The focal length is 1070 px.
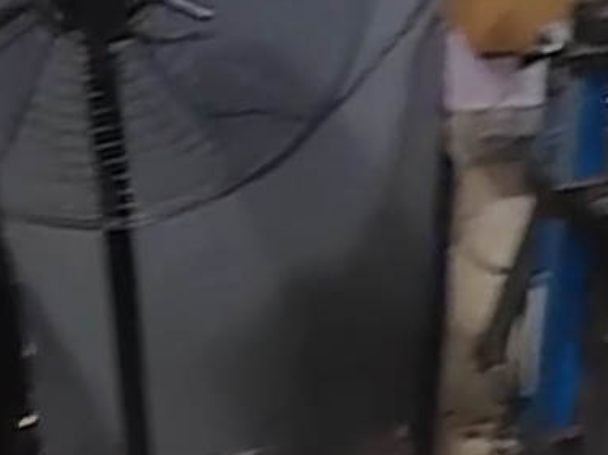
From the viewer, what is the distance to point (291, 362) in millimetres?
1608

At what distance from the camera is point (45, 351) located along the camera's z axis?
62.79 inches

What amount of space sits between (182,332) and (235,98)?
0.498 m

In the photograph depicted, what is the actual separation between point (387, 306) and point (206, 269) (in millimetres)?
276

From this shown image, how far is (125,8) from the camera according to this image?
3.336ft

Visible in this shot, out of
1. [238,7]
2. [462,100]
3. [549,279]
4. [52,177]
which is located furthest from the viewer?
[462,100]

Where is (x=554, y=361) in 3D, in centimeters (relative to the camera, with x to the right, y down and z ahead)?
(28.0, 15.0, 124.7)

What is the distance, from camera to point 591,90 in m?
1.060

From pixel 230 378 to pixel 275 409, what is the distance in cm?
9.3

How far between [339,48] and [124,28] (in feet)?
0.703

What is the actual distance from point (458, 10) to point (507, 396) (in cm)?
47.5

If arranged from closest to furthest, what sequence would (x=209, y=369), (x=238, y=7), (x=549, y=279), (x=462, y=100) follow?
(x=238, y=7) < (x=549, y=279) < (x=462, y=100) < (x=209, y=369)

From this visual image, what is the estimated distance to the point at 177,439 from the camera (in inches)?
65.17

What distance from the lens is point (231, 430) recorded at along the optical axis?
1663 millimetres

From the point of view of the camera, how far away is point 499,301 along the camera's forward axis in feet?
4.382

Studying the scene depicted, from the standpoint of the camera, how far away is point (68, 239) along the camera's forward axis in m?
1.410

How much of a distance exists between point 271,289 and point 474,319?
0.972 feet

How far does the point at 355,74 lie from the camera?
51.64 inches

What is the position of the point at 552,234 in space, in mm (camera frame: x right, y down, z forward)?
(261, 7, 1166)

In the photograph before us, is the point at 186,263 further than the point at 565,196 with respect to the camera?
Yes

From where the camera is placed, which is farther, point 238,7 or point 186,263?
point 186,263

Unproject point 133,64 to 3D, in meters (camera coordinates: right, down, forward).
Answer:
(-0.172, -0.165, 1.069)

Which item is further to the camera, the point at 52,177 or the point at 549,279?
the point at 549,279
